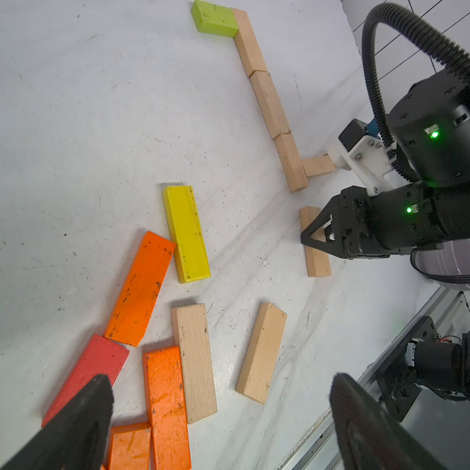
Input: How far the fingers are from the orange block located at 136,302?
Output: Close to 13.8 centimeters.
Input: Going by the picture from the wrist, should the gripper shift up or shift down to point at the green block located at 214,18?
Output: Up from the camera's view.
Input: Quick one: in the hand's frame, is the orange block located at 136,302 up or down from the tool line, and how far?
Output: It's 5.5 centimeters down in the gripper's frame.
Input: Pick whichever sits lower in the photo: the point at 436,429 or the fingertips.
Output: The point at 436,429 is lower in the photo.
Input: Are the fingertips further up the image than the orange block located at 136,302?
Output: No.
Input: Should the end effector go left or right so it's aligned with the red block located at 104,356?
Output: Pretty sure it's left.
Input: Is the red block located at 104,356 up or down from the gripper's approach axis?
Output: It's down.
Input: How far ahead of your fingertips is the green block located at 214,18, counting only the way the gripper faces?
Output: The green block located at 214,18 is 35.8 centimeters ahead.
